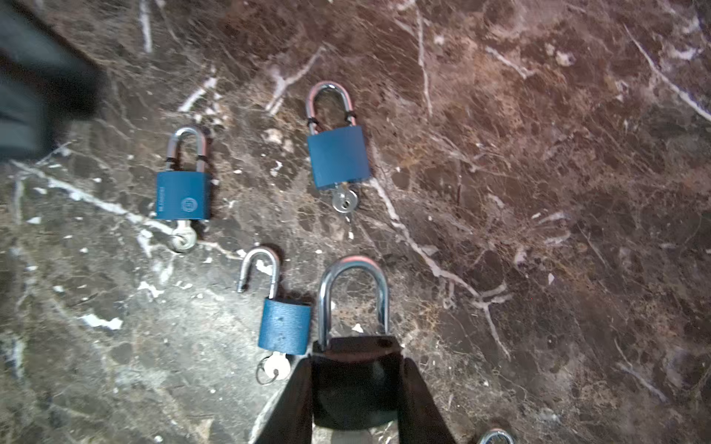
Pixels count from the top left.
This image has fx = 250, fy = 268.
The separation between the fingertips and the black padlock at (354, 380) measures 10 millimeters.
